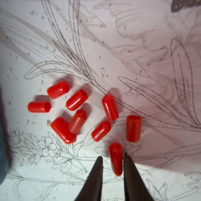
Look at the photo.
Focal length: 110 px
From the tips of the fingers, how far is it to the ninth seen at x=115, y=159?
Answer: 0.003 m
